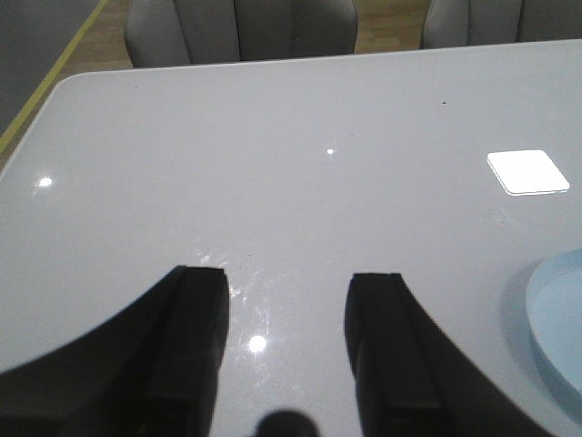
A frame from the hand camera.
depth order the point at <44, 174> vs the point at <260, 232> - farther: The point at <44, 174>
the point at <524, 16> range from camera: 97 cm
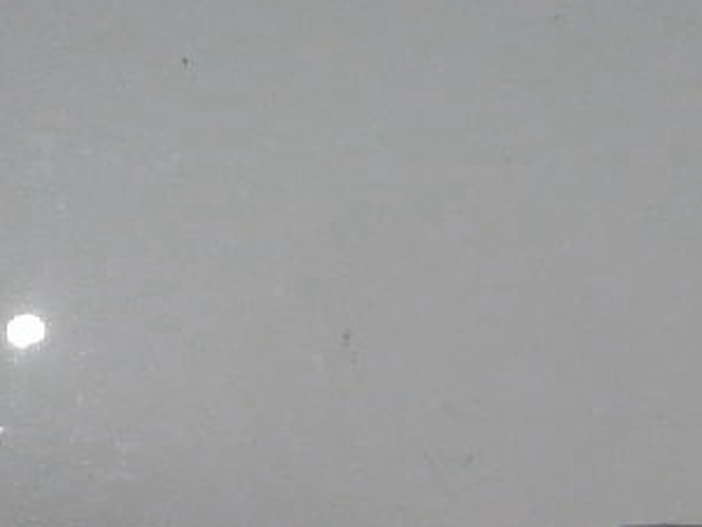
the point at <362, 523> range from camera: 37 cm
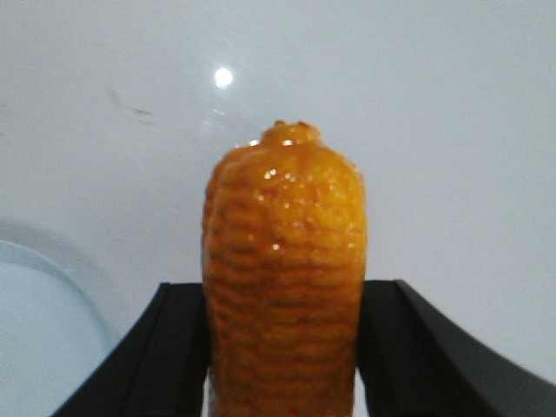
the point at <118, 238> range from camera: 26 cm
